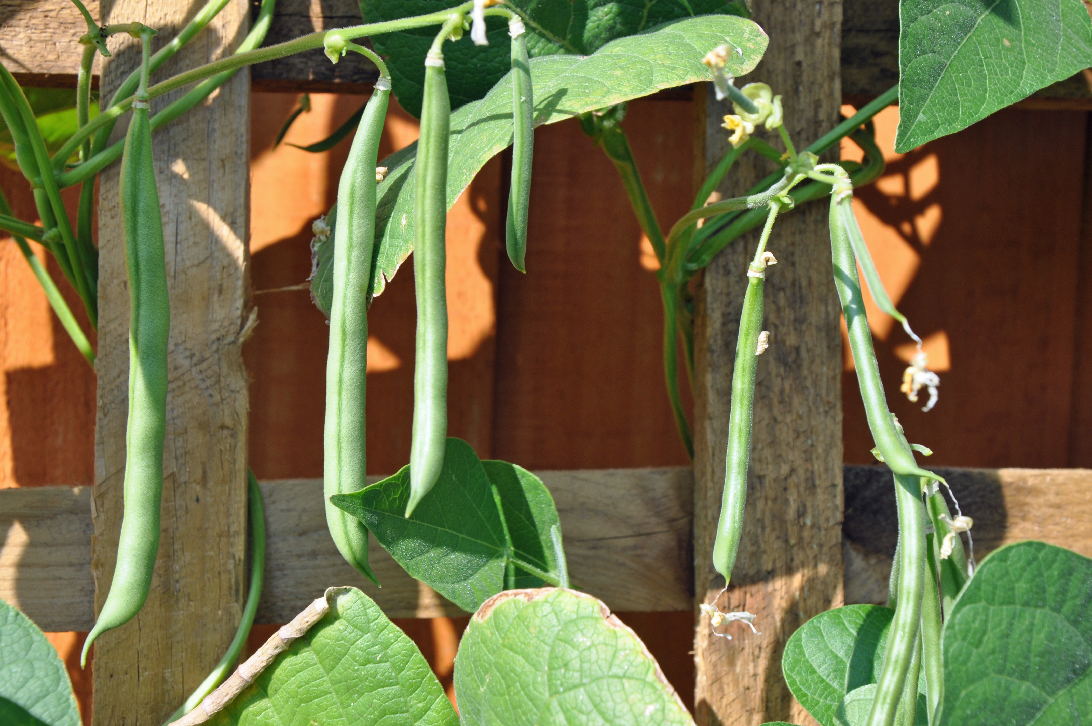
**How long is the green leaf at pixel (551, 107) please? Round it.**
around 11 cm

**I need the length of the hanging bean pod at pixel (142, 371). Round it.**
around 14 cm

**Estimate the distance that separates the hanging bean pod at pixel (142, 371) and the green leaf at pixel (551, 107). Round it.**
around 11 cm

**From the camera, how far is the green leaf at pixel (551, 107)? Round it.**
around 19 cm

